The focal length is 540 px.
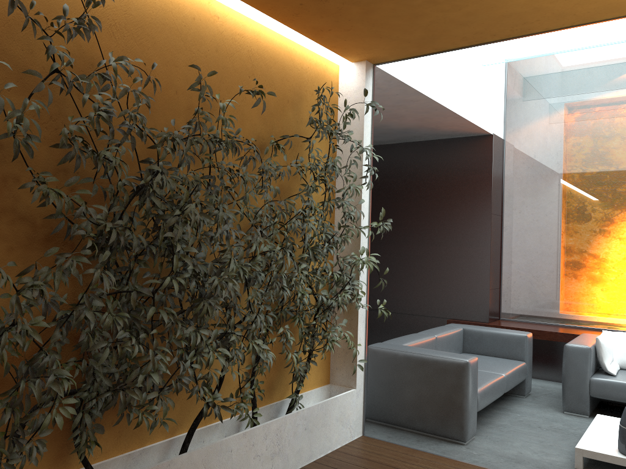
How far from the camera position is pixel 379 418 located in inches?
182

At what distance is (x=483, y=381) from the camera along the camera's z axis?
4.66 meters

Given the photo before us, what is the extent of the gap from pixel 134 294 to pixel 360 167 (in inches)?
95.3

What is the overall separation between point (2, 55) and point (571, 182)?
6.37m

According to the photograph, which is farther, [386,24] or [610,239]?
[610,239]

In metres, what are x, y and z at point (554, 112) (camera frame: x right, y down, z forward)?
(3.08, -1.56, 6.91)

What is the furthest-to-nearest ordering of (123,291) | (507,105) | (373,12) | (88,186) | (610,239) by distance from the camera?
(507,105)
(610,239)
(373,12)
(88,186)
(123,291)

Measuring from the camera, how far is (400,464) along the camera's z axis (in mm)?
3774

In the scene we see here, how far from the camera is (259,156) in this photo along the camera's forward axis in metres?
3.13

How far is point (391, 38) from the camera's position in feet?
12.6

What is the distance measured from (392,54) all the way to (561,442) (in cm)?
335

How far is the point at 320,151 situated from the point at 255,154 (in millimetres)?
1225

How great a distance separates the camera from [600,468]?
12.6 feet

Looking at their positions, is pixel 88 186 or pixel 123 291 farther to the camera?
pixel 88 186

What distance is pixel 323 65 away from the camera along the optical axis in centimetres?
426

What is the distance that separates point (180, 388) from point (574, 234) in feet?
18.7

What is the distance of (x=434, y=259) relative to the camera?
287 inches

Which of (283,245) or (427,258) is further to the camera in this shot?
(427,258)

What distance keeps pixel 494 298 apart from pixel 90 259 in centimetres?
568

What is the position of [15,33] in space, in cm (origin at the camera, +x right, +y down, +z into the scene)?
(-129, -87, 235)

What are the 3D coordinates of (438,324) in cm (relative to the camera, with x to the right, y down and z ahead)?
(167, 120, 723)

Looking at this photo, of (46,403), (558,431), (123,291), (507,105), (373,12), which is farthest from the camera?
(507,105)

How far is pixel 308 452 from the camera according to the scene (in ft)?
12.3
